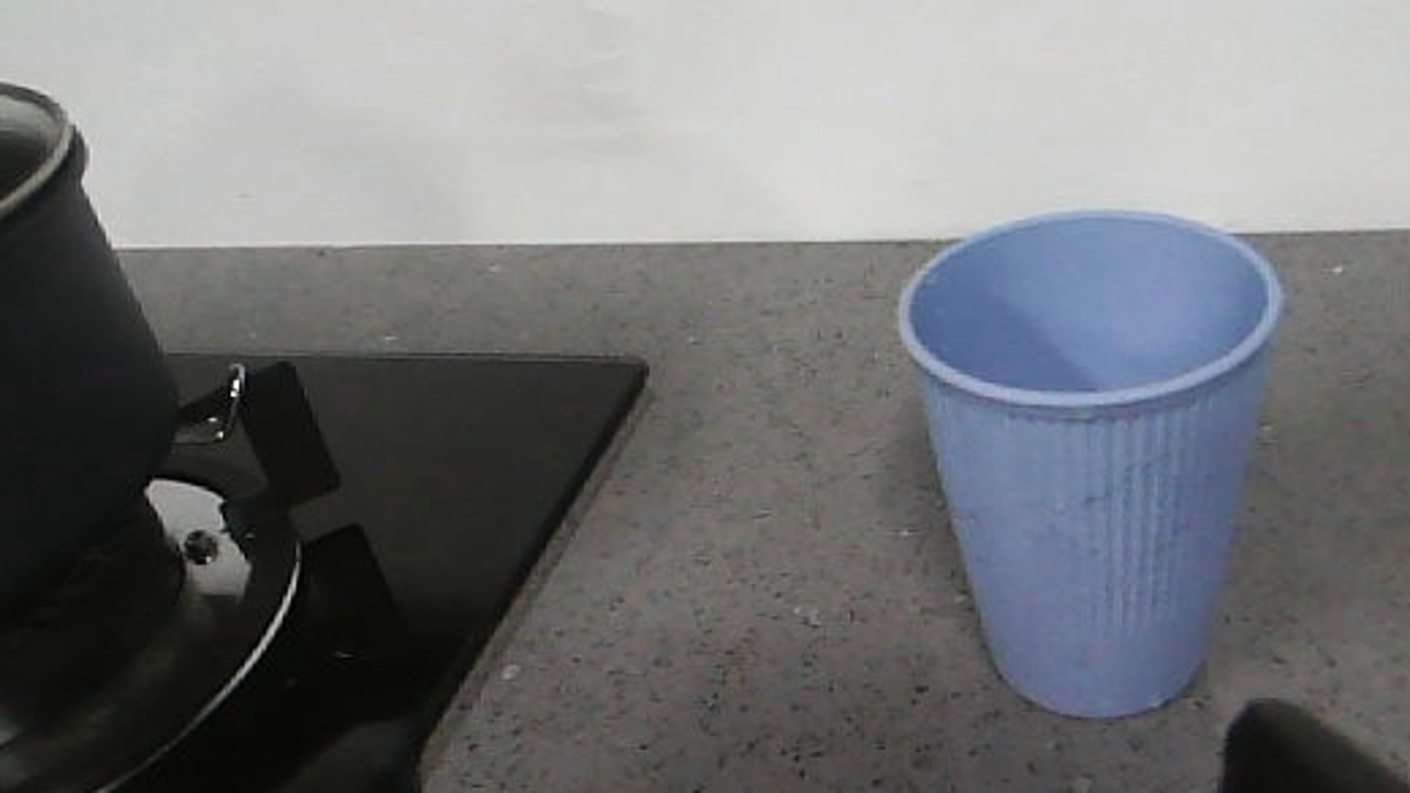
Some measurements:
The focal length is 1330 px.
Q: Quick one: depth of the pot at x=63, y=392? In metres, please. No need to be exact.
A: 0.33
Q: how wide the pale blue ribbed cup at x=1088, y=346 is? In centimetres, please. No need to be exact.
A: 7
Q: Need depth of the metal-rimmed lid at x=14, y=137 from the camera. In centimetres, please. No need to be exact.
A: 36
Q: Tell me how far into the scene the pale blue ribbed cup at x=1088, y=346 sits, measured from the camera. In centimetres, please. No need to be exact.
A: 34
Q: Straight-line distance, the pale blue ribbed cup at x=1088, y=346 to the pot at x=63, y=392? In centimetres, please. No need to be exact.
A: 25
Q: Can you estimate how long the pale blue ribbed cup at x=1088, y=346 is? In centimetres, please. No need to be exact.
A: 12
